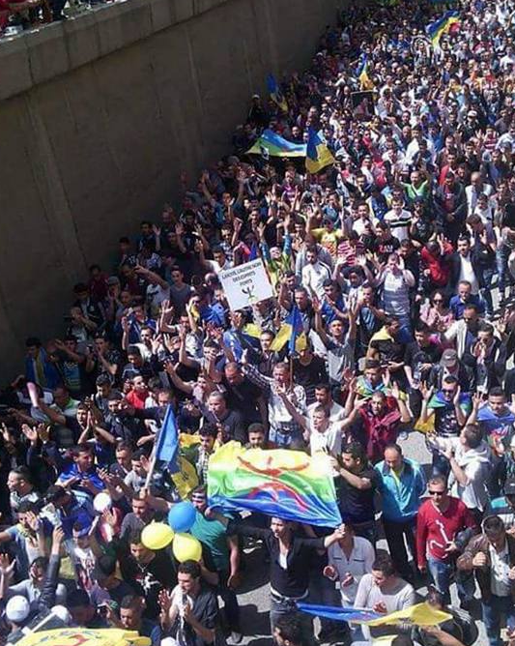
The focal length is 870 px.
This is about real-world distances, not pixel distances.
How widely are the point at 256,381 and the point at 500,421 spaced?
232 centimetres

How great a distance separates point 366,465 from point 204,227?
7.61 m

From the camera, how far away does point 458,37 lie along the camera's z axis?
2078cm

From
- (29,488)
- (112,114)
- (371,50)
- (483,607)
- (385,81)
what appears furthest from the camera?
(371,50)

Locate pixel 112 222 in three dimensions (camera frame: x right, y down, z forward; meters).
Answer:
(-2.40, -1.66, 14.55)

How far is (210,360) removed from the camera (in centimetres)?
820

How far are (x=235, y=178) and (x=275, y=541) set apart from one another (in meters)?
9.97

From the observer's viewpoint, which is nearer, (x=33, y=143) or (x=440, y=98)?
(x=33, y=143)

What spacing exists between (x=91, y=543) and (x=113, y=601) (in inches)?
17.7

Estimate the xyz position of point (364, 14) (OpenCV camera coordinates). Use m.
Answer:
(3.46, -9.96, 28.04)

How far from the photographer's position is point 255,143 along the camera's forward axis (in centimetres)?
1584

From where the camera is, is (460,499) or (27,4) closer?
(460,499)

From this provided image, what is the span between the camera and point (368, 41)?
79.7ft

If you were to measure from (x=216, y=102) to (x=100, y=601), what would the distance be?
1433 centimetres

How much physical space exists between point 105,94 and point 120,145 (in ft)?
2.88

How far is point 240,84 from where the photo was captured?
20051 millimetres

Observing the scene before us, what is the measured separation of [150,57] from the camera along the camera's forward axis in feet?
52.6

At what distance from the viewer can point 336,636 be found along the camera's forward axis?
634 centimetres

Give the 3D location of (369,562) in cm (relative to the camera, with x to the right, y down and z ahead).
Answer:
(75, 160, 583)

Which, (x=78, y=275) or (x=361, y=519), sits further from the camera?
(x=78, y=275)

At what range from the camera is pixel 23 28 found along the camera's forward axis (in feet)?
40.3

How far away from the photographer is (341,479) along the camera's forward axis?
6.29 m

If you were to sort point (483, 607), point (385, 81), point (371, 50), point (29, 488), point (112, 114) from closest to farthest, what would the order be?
point (483, 607) → point (29, 488) → point (112, 114) → point (385, 81) → point (371, 50)
